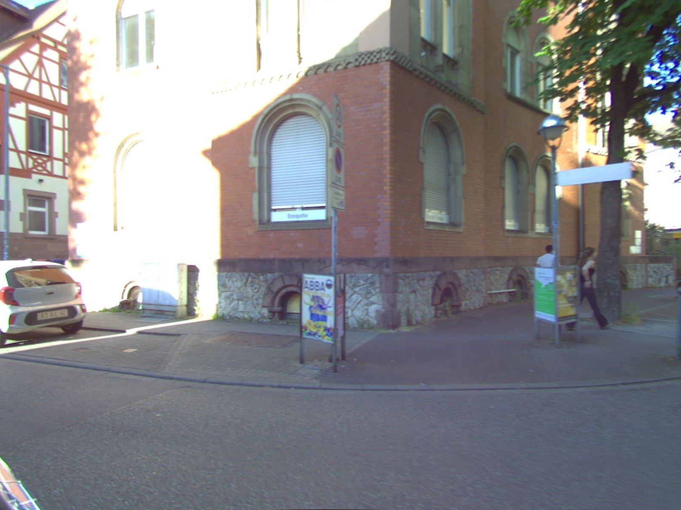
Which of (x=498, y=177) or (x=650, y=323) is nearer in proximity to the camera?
(x=650, y=323)

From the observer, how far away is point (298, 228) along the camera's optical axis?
29.3 feet

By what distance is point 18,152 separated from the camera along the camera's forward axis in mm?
19337

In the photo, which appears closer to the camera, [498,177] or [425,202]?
[425,202]

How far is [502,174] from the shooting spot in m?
12.5

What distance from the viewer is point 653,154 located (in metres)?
8.51

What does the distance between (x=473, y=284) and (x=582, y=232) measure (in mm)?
7569

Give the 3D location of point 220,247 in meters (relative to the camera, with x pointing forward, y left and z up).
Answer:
(9.69, 2.76, 0.17)

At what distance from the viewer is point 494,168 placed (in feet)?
39.9

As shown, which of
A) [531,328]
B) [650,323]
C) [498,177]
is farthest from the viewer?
[498,177]

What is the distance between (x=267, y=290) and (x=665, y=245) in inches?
714

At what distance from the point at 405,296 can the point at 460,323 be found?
1.61 m

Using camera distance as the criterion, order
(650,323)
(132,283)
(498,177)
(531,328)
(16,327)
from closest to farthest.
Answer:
1. (16,327)
2. (531,328)
3. (650,323)
4. (132,283)
5. (498,177)

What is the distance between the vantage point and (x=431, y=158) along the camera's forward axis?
9.89 meters

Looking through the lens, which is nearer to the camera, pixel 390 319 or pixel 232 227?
pixel 390 319

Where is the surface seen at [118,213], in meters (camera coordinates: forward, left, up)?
(11.31, 5.99, 1.10)

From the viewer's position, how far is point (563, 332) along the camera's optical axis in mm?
8002

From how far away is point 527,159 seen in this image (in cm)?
1356

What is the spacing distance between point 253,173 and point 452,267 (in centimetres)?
500

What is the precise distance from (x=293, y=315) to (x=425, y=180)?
13.2ft

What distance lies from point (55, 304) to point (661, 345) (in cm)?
1044

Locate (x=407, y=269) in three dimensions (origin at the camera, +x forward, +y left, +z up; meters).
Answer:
(8.44, -1.33, -0.28)

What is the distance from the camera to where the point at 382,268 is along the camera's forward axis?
8.20m
